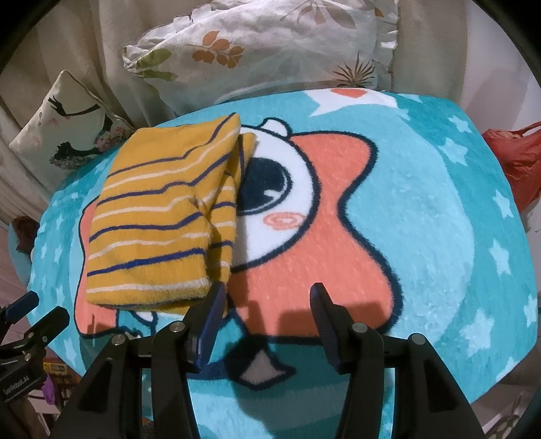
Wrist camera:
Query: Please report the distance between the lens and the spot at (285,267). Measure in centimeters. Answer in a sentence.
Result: Along the camera's viewing axis, the spot at (285,267) is 18.5 centimeters out.
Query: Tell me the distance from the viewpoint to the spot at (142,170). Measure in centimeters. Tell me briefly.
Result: The spot at (142,170) sits 20.0 centimeters from the camera.
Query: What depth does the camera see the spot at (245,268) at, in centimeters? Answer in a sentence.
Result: The distance from the camera to the spot at (245,268) is 19.2 centimeters.
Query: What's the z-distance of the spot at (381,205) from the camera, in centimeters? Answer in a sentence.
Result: The range from the camera to the spot at (381,205) is 18.9 centimeters.
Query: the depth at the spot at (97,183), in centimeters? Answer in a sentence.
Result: Relative to the camera, the spot at (97,183) sits at a depth of 34.2 centimeters.
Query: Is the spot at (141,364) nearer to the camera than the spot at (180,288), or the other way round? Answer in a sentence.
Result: Between the spot at (180,288) and the spot at (141,364), the one closer to the camera is the spot at (141,364).
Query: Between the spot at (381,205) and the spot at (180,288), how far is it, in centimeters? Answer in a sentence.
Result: Taking depth into account, the spot at (180,288) and the spot at (381,205) are 19.6 centimeters apart.
